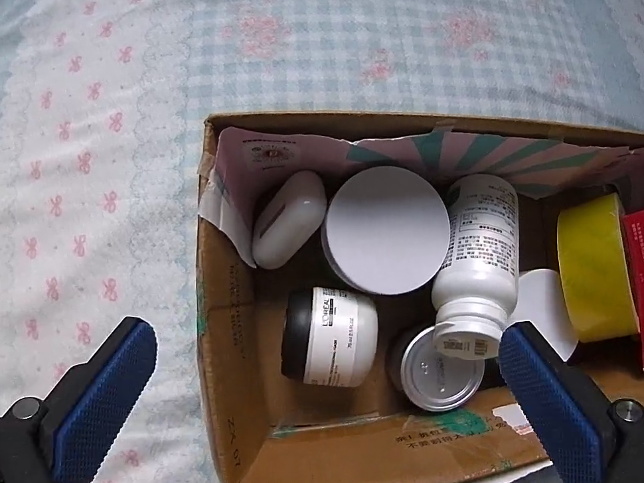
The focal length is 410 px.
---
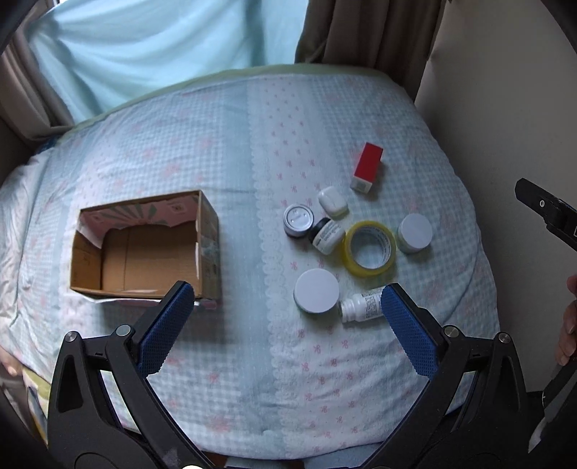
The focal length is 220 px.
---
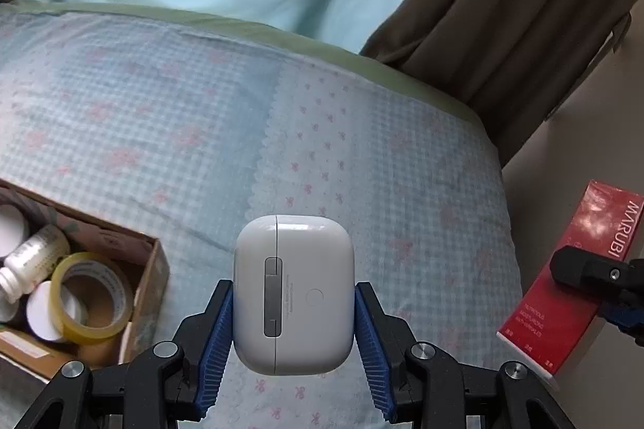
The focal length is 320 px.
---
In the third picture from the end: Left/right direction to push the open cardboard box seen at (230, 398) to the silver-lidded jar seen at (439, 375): right.
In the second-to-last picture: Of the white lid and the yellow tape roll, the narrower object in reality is the white lid.
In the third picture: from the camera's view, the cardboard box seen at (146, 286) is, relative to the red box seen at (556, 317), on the left.
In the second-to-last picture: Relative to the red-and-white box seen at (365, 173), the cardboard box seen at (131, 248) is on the left in the image.
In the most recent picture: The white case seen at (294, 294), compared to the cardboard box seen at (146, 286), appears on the right side in the image.
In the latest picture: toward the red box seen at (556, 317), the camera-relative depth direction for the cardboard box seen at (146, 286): closer
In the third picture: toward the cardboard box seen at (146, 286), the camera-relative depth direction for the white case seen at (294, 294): farther
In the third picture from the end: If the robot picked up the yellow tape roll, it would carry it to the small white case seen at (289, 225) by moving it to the left in the frame.
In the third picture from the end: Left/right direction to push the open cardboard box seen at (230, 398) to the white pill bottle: right.
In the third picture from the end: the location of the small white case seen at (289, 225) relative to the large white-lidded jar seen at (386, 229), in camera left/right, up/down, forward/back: 51 millimeters left, 1 millimeter up and 7 millimeters forward
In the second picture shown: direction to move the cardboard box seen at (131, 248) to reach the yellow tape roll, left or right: right
